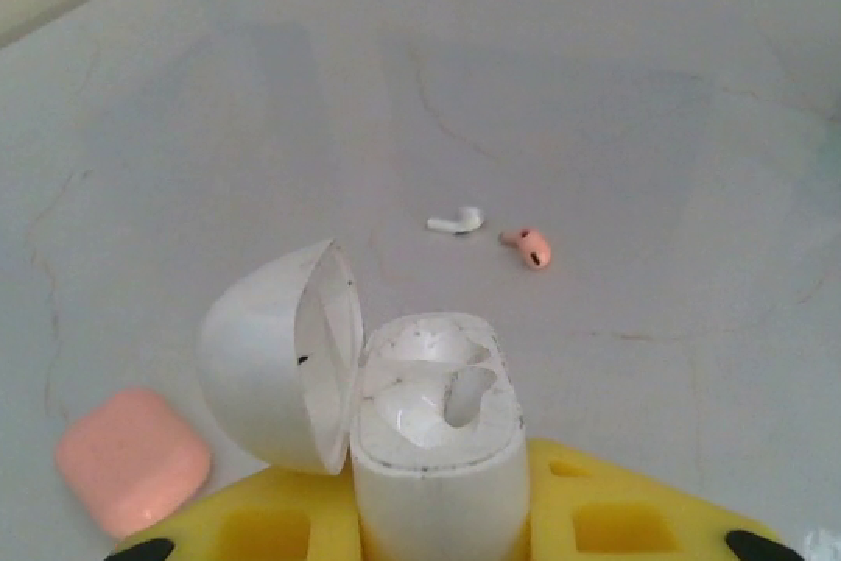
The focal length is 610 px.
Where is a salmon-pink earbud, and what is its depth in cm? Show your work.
Location: (528, 246)
Edges: (513, 231), (549, 264)
Size in pixels = √((549 - 513)² + (264 - 231)²) = 49 px
Physical size ≈ 2.4 cm
Depth = focal length × physical size / size in pixels = 610 × 2.4 / 49 = 29.9 cm
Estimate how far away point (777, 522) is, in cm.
22.0
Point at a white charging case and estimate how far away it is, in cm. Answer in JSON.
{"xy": [439, 471], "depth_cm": 6.1}
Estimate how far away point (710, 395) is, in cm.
25.9
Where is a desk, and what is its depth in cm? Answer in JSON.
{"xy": [689, 89], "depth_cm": 43.3}
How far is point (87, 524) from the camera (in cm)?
23.4
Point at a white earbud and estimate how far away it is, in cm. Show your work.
Location: (458, 226)
Edges: (434, 230), (483, 214)
Size in pixels = √((483 - 434)² + (230 - 214)²) = 52 px
Physical size ≈ 2.9 cm
Depth = focal length × physical size / size in pixels = 610 × 2.9 / 52 = 34.0 cm
